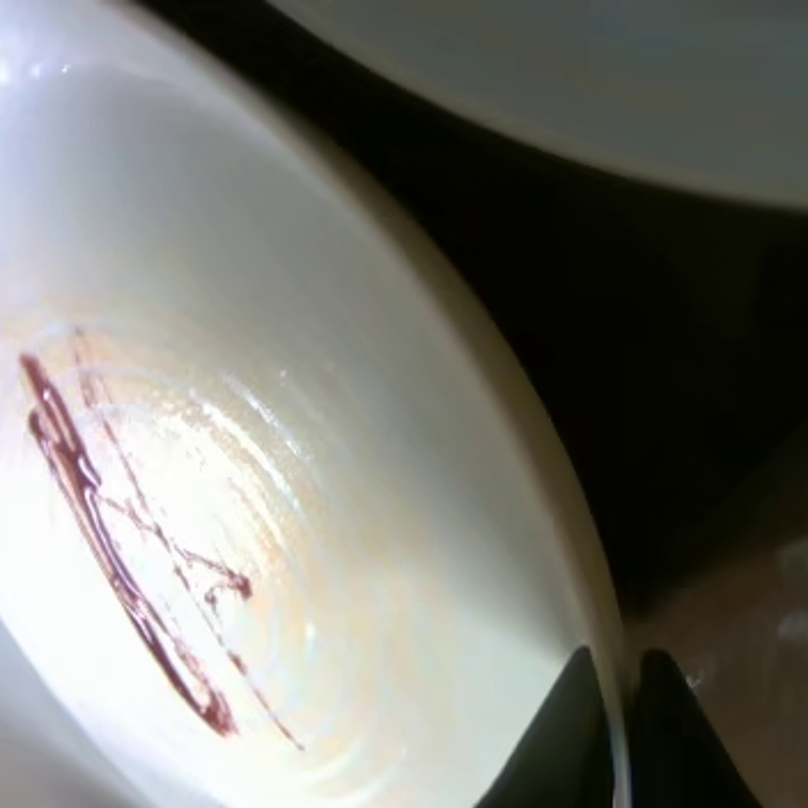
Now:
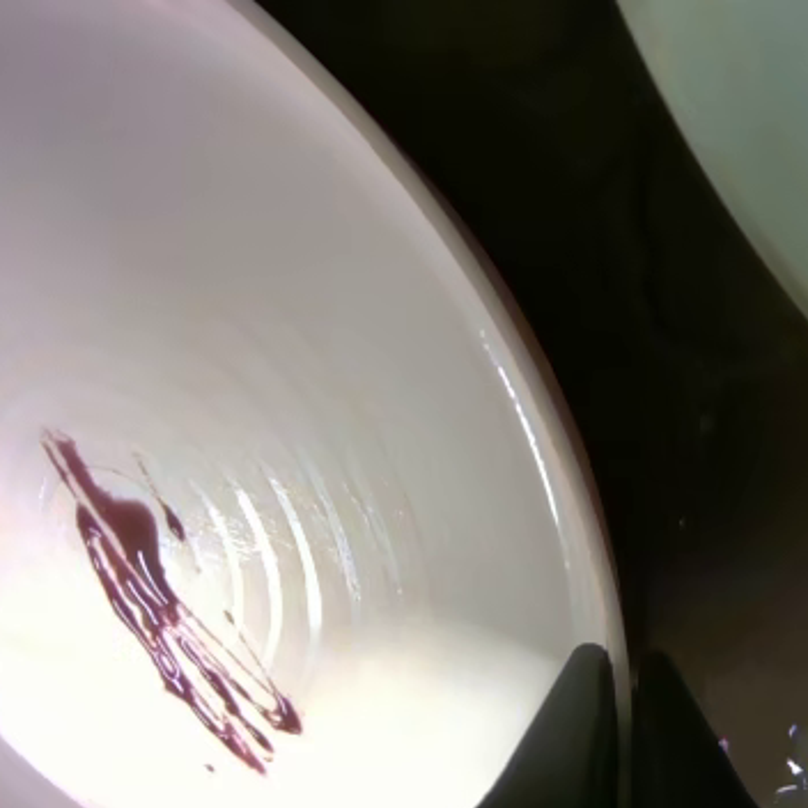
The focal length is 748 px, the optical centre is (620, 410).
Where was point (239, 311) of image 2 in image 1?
out of view
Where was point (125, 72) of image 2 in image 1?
out of view
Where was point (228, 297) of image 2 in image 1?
out of view
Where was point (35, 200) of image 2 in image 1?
out of view
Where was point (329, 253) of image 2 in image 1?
out of view
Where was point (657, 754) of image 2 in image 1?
on the gripper
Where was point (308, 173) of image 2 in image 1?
out of view
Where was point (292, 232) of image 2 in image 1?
out of view
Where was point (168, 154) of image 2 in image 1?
out of view
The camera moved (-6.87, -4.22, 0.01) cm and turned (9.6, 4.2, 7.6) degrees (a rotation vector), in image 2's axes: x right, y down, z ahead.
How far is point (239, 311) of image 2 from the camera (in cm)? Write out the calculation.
Match in image 1: out of view, so can't triangulate
Depth by eye ≈ 10.7 cm
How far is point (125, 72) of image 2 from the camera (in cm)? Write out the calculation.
Match in image 1: out of view, so can't triangulate
Depth by eye ≈ 9.8 cm
